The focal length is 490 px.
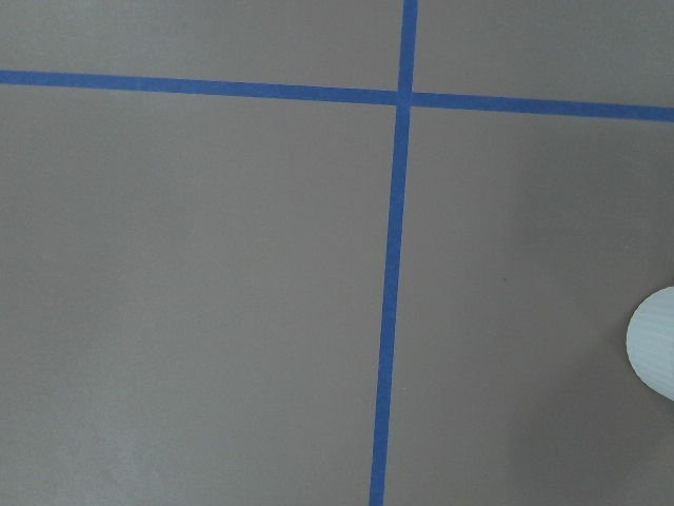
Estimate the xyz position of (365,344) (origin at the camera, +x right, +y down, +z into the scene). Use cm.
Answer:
(2.0, 6.1, 34.0)

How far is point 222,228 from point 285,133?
0.079 metres

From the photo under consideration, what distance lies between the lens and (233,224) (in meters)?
0.343

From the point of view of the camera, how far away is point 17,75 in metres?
0.346

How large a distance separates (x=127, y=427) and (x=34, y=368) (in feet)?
0.260

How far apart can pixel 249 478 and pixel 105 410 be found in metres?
0.112

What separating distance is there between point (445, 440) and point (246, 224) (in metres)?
0.204

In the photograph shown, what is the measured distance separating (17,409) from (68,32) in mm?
271

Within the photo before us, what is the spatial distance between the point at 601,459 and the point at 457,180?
0.215 metres

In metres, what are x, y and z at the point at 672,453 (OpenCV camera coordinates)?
(0.230, 0.136, 0.333)

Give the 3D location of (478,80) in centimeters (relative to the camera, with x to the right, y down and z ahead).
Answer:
(9.7, -12.0, 33.7)

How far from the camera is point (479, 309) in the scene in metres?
0.337

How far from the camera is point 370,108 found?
339 mm

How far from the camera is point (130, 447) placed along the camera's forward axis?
0.346 metres

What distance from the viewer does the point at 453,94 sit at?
33.7 cm

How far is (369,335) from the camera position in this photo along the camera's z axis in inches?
13.38

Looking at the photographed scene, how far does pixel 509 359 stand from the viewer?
337 mm

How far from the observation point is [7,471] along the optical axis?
0.349 meters
